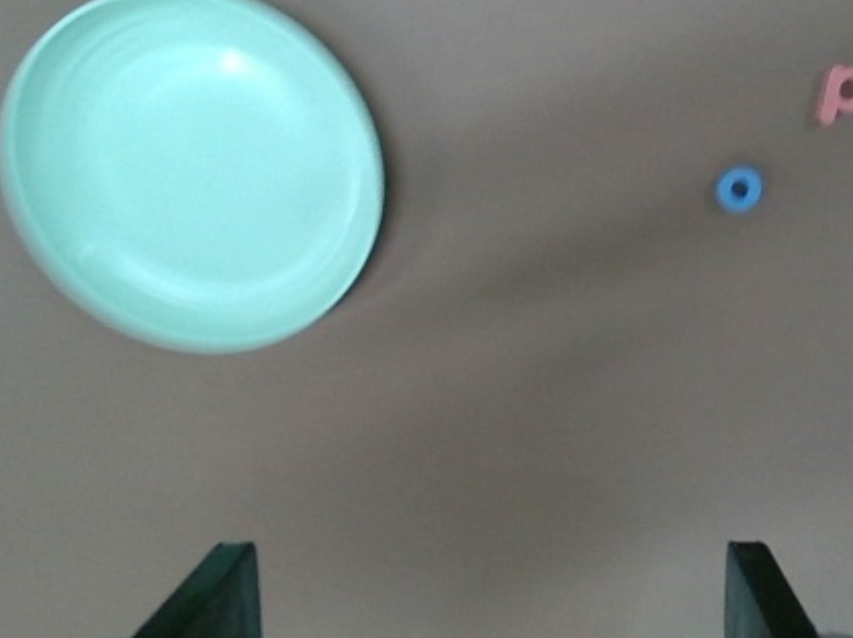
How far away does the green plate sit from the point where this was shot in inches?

~17.3in

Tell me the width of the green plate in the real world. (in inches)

~7.8in

